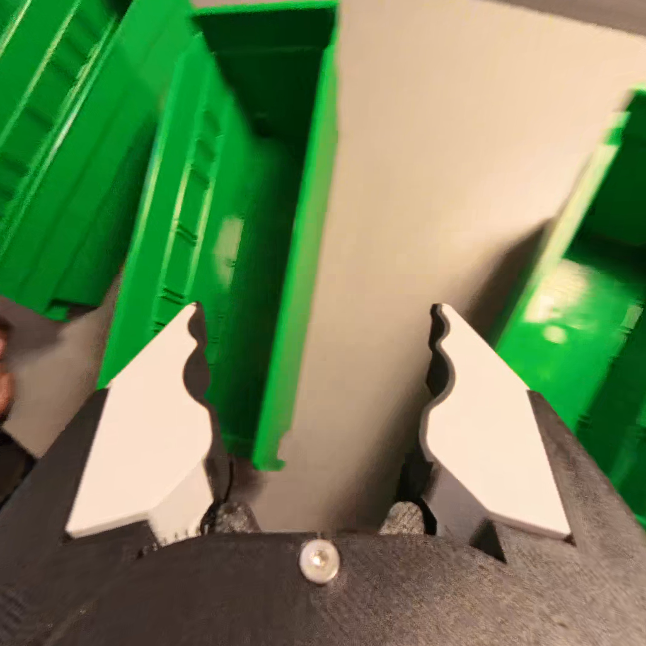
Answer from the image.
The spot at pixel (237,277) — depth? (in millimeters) The camera is separated from the spot at pixel (237,277) by 297mm.
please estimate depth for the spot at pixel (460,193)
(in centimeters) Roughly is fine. The depth of the spot at pixel (460,193) is 28cm.
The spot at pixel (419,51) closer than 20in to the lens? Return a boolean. true
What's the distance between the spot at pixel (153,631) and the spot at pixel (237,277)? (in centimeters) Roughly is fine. Measured in 3D, the distance from the spot at pixel (153,631) to the spot at pixel (237,277) is 27cm.
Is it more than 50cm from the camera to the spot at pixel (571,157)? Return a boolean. false
